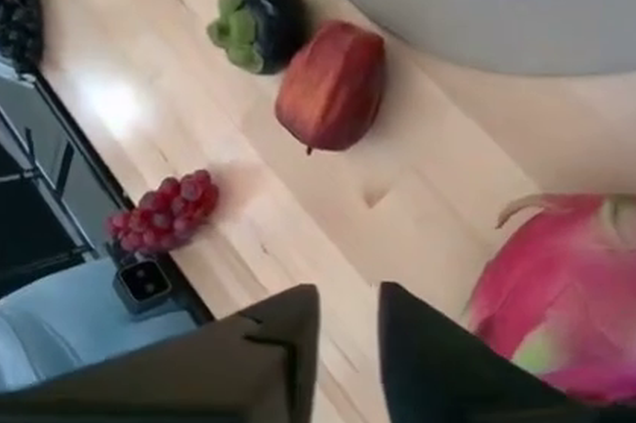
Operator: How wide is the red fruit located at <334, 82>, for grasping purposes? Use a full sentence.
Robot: The width across the red fruit located at <334, 82> works out to 0.060 m.
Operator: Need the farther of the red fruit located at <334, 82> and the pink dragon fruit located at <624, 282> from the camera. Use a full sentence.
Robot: Of the pair the red fruit located at <334, 82> and the pink dragon fruit located at <624, 282>, the one farther out is the red fruit.
